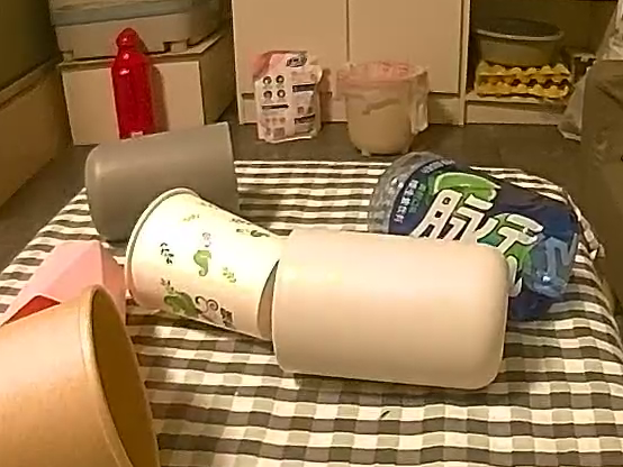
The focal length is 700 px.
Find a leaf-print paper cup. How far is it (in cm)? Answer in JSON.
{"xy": [198, 263], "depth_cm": 33.7}
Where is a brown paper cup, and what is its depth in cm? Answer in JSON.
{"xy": [29, 414], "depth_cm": 21.7}
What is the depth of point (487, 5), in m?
2.053
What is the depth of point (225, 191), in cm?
44.2
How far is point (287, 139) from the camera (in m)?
1.978
